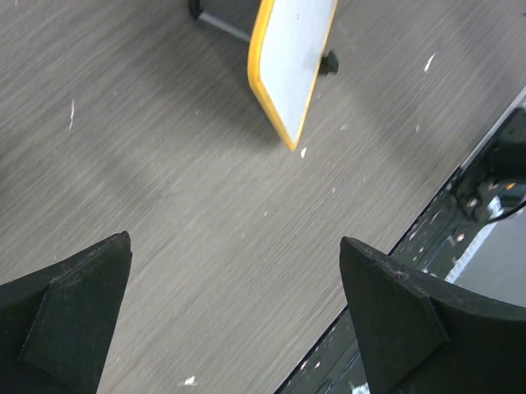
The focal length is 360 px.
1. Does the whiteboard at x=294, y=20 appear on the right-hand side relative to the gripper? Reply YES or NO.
YES
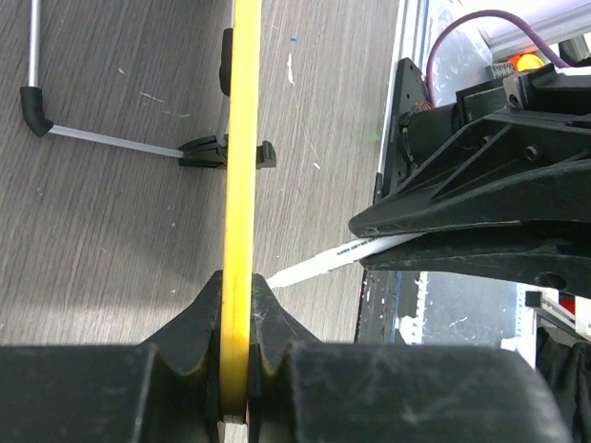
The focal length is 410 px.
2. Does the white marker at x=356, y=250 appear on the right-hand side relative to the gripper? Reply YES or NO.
YES
